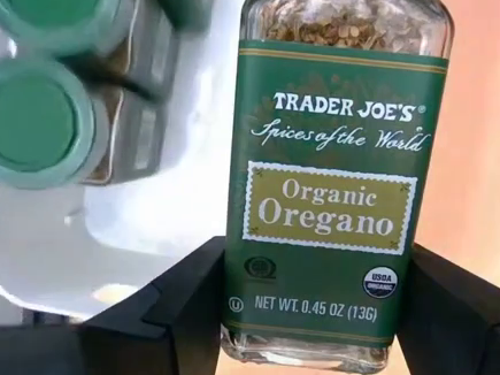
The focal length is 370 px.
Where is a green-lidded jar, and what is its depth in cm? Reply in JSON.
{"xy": [35, 119], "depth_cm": 11.8}
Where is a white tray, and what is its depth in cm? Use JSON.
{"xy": [78, 239], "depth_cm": 22.6}
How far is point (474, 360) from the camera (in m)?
0.062
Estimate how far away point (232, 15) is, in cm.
22.3
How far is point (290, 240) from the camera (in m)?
0.080
